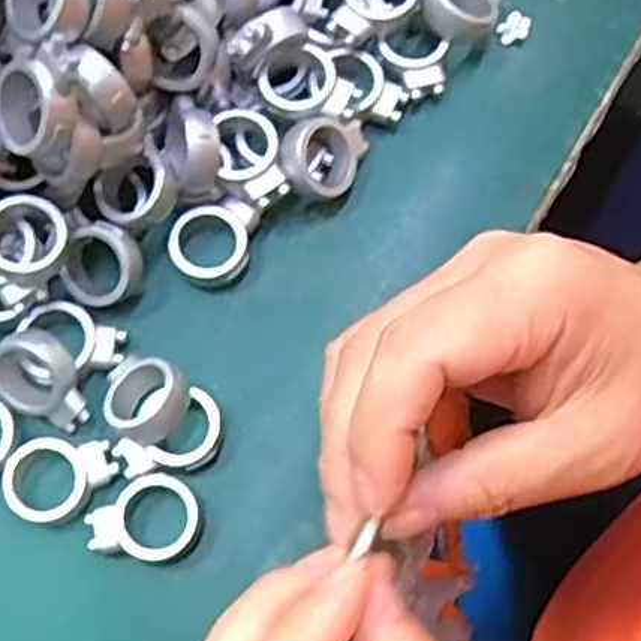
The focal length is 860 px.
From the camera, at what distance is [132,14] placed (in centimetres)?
25.6

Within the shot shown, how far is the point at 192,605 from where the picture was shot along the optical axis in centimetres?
25.5

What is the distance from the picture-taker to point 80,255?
11.22 inches

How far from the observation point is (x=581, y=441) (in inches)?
8.32

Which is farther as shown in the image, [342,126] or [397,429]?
[342,126]

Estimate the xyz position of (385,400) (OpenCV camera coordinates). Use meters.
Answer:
(0.015, 0.019, 0.196)

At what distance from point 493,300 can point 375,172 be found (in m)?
0.12

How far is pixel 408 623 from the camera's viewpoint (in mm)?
198

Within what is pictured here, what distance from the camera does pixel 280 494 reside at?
0.875ft

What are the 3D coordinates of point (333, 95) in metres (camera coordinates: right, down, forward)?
(0.004, -0.074, 0.292)

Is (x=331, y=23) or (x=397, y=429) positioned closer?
(x=397, y=429)

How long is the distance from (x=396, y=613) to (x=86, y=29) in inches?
7.18

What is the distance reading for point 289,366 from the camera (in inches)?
11.05

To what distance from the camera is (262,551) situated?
0.26 m

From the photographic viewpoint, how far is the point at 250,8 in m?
0.29

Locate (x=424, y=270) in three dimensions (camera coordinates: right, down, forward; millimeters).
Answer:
(35, -16, 292)

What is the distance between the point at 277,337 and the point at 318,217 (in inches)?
1.78

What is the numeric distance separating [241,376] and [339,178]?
74mm

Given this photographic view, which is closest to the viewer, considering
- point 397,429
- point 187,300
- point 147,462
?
point 397,429

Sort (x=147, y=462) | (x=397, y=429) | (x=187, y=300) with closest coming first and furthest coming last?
(x=397, y=429), (x=147, y=462), (x=187, y=300)

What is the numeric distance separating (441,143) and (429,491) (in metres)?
0.14

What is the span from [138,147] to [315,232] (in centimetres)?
6.5

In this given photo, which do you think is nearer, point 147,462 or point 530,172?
point 147,462
